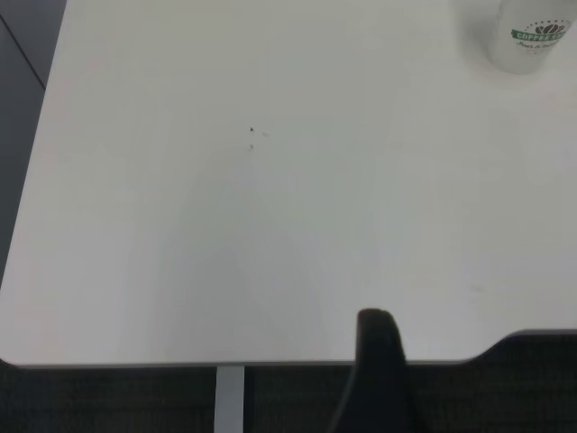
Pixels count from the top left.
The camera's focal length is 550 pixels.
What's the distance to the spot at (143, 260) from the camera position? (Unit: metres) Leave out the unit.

0.500

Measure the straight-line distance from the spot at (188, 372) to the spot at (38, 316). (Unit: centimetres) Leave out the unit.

83.3

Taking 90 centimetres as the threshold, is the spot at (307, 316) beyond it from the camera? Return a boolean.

false

